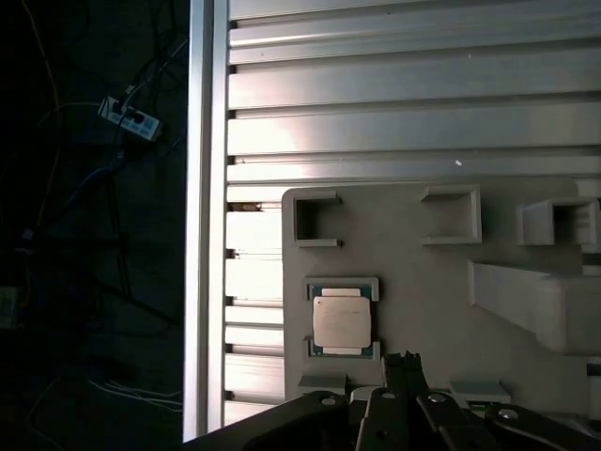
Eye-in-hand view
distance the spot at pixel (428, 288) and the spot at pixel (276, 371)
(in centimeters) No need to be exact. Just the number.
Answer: 14
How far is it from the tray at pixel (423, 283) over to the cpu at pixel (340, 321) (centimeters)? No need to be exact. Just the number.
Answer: 7
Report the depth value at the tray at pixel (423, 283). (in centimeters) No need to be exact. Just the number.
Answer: 27
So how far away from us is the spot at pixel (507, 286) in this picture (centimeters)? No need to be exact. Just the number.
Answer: 19
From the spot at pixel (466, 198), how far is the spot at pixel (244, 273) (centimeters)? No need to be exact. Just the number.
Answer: 18
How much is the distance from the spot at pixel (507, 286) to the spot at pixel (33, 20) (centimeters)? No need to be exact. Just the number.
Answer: 176
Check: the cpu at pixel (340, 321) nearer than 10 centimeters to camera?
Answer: no
